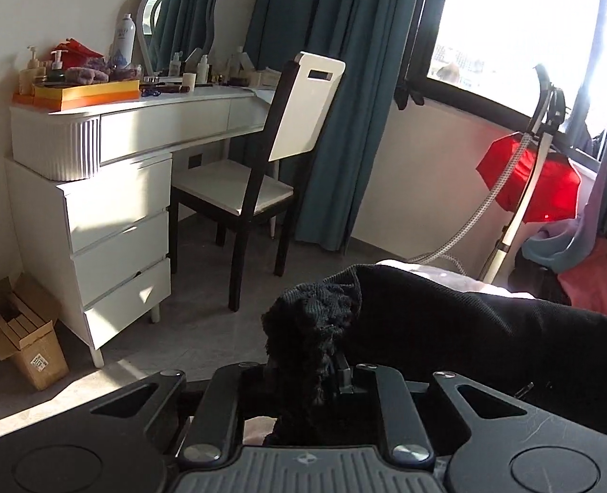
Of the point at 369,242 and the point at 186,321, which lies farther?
the point at 369,242

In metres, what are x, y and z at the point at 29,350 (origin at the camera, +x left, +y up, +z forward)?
(0.776, -0.279, 0.758)

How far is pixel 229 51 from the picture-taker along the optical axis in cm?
150.9

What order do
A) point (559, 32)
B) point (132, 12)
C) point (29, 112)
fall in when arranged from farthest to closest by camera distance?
point (559, 32) → point (132, 12) → point (29, 112)

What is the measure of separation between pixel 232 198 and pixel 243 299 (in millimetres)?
435

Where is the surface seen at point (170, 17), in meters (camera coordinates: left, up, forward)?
(0.517, 0.895, 1.111)

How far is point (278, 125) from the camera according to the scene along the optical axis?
102.0cm

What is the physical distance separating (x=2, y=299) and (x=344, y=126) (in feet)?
5.149

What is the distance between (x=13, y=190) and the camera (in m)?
0.797

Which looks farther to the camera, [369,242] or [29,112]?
[369,242]

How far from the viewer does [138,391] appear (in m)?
0.081

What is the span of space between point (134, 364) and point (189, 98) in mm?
851

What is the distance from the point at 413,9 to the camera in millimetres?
1311

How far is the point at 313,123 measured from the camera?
4.010 feet

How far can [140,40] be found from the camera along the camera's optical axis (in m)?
0.998

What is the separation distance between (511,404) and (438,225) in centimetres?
171.9

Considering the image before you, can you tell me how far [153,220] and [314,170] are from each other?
0.928 meters

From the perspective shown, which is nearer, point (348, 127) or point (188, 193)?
point (188, 193)

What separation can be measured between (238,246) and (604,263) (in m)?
1.443

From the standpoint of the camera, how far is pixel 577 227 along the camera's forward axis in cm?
112.4

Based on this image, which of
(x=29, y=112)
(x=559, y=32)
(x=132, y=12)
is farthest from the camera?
(x=559, y=32)

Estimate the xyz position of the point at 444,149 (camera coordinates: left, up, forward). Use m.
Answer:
(-0.653, 0.457, 1.531)

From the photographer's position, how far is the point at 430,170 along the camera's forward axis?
5.200ft
